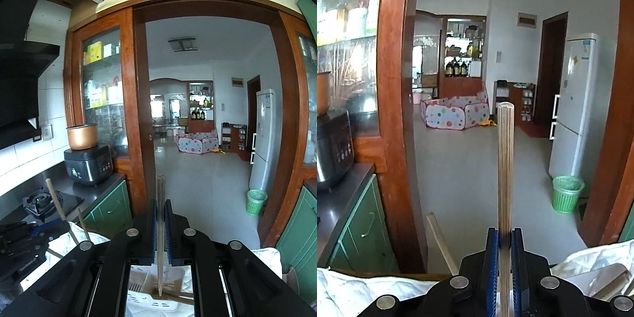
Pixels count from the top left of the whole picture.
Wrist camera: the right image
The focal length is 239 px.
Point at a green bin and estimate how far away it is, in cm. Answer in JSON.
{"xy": [567, 194], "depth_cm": 185.0}
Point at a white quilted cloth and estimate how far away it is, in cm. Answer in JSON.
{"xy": [341, 296], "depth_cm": 29.7}
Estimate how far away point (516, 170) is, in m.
2.61
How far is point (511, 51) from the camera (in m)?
3.86
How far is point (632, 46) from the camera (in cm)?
98.7
